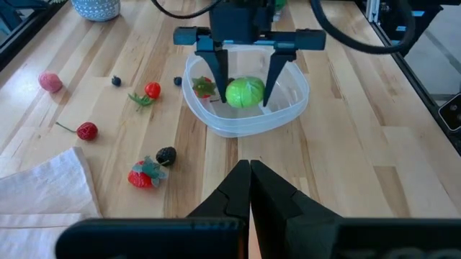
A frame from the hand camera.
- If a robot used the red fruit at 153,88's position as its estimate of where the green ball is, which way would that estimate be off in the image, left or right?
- left
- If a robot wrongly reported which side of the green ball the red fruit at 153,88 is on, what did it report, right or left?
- right
